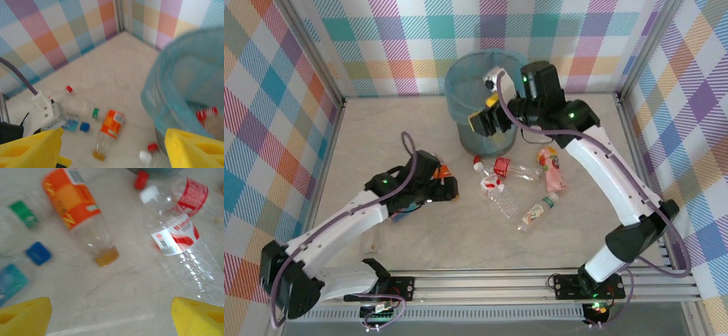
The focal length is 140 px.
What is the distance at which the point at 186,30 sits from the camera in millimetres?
500

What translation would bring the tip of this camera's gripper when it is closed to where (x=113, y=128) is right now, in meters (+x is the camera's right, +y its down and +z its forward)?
(0.007, 0.098, 0.322)

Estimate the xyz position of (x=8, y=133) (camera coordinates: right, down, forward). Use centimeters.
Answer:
(-16.5, 7.9, 22.1)

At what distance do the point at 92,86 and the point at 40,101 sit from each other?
1.161 ft

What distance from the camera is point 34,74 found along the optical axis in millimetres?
696

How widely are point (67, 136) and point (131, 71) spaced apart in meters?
0.36

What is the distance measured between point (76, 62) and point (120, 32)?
34.9 cm

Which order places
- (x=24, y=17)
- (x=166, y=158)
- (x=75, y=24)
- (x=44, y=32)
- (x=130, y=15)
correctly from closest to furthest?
(x=166, y=158)
(x=24, y=17)
(x=44, y=32)
(x=75, y=24)
(x=130, y=15)

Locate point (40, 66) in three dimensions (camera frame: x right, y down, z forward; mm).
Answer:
(-352, -91, 688)

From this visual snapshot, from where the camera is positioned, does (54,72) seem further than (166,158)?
Yes

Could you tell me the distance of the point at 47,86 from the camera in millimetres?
637

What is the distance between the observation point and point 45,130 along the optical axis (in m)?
0.23

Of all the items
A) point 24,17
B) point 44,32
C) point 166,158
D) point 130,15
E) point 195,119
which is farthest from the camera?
point 130,15

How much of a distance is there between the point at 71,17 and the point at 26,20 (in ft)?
0.62

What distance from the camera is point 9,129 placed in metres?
0.23

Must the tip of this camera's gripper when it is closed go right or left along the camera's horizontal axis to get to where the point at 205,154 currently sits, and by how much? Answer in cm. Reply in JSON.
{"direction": "right", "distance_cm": 4.0}

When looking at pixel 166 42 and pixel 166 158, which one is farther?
pixel 166 42

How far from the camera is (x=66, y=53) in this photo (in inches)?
28.70

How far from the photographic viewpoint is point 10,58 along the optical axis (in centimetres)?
58.5

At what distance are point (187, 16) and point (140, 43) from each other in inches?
10.18

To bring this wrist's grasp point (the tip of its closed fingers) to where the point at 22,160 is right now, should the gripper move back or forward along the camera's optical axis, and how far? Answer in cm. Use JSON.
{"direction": "back", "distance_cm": 3.5}

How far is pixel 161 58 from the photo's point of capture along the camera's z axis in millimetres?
243

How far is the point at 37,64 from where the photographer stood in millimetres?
673

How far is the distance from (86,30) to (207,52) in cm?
57.2

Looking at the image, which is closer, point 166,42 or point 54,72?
point 166,42

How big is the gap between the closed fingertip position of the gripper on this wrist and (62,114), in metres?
0.17

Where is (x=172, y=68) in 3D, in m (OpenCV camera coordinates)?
(0.138, -0.035, 0.304)
